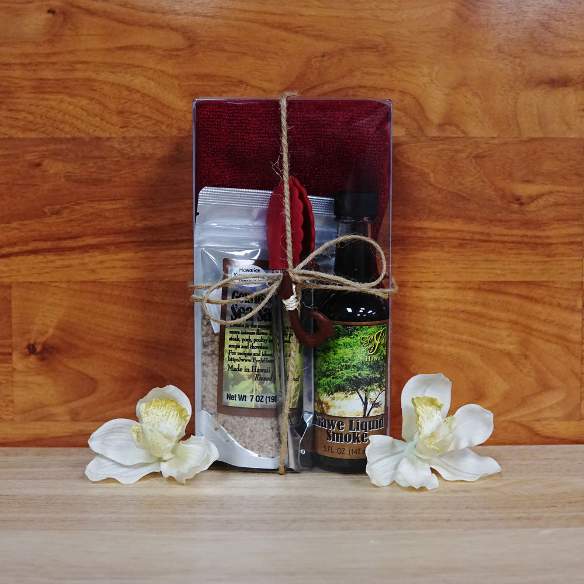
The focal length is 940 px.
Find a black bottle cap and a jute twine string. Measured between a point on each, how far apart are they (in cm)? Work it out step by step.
Black bottle cap: pixel (356, 205), depth ≈ 57.4 cm
Jute twine string: pixel (295, 275), depth ≈ 56.5 cm
Difference in the image plane ≈ 5.7 cm
Depth difference = 57.4 - 56.5 = 0.9 cm
Distance = sqrt(difference in the image plane^2 + depth difference^2) = sqrt(5.7^2 + 0.9^2) = 5.8 cm
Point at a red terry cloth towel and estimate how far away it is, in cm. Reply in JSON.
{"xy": [312, 146], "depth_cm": 58.6}
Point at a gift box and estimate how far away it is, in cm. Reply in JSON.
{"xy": [222, 253], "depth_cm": 58.7}
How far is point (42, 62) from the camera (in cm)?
64.6
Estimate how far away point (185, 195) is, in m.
0.654
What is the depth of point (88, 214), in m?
0.654
